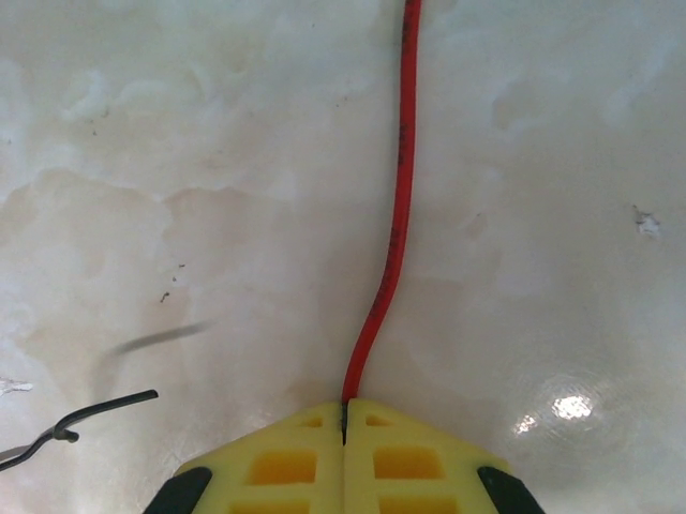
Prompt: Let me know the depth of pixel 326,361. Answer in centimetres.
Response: around 9.2 cm

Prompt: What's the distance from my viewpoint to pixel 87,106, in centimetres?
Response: around 9.2 cm

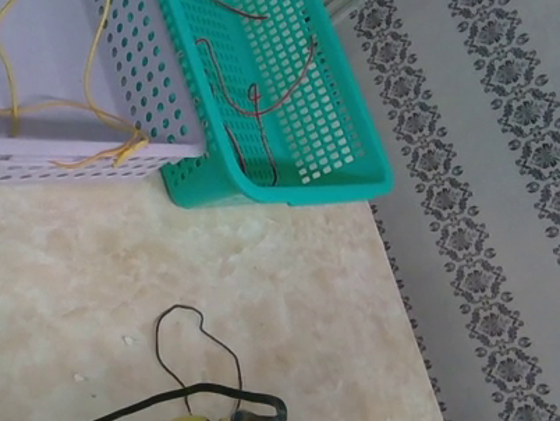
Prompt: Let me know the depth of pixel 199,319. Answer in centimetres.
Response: around 46.2 cm

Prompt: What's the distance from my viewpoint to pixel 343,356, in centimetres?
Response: around 59.4 cm

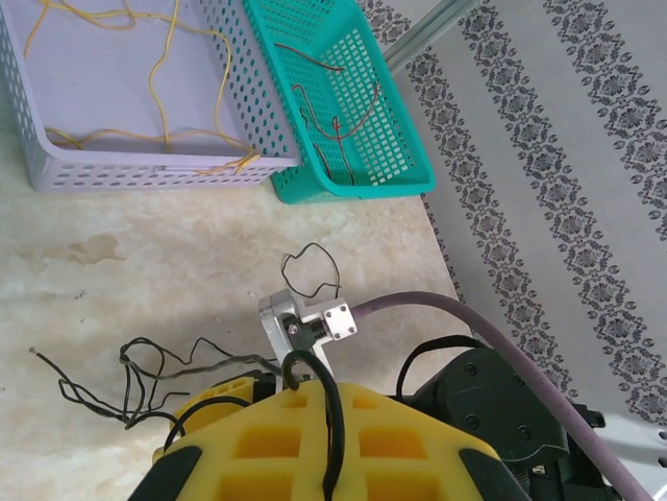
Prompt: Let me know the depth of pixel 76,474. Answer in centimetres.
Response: around 29.3 cm

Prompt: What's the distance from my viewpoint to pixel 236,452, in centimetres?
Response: around 6.6 cm

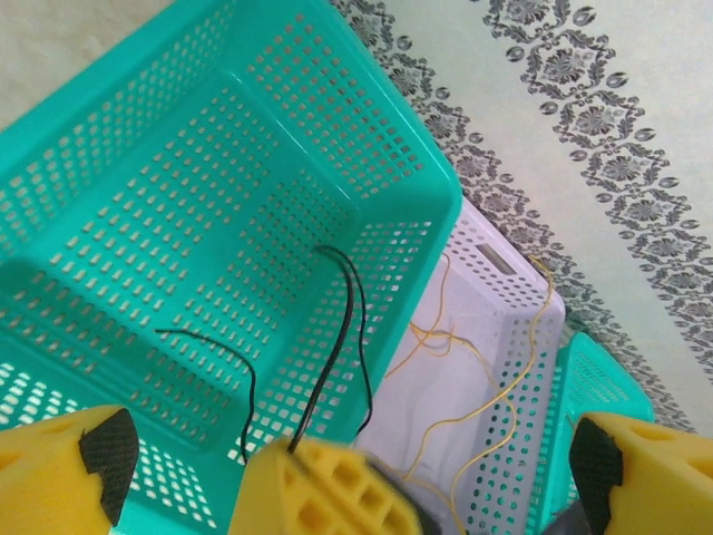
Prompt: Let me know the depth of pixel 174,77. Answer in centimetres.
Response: around 30.4 cm

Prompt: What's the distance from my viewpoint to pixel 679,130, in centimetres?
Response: around 35.5 cm

